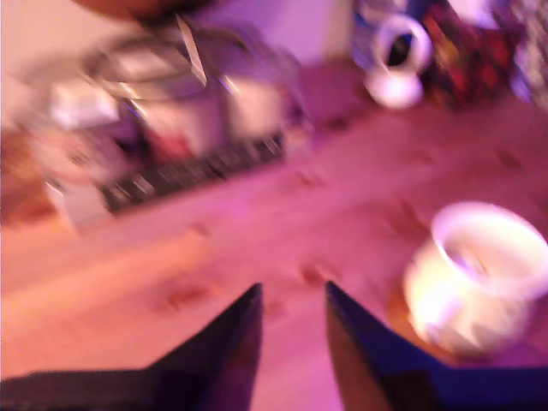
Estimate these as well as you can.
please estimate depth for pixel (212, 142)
Roughly 0.449m.
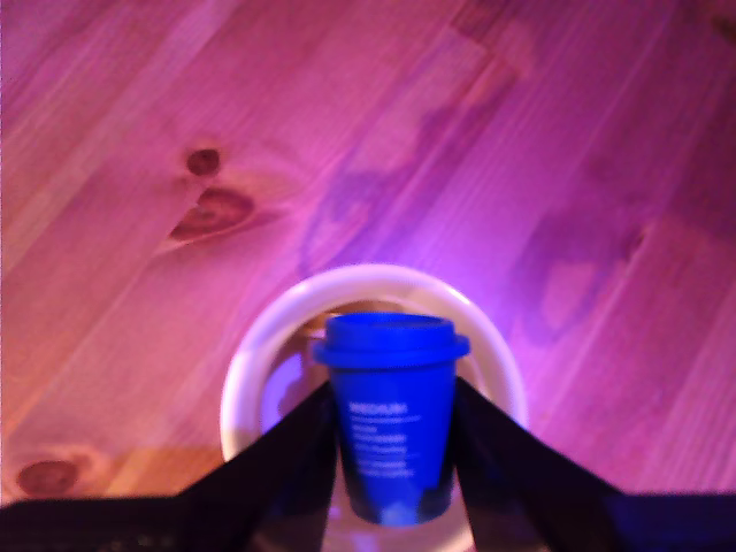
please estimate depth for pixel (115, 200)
Roughly 0.242m.
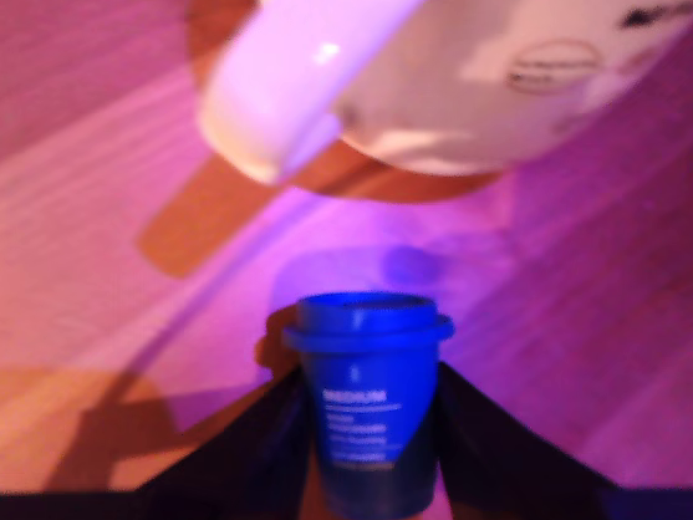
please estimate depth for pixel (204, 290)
Roughly 0.133m.
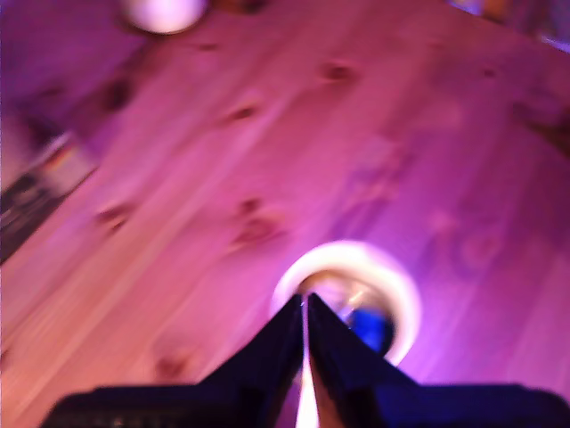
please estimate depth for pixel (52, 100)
Roughly 0.430m.
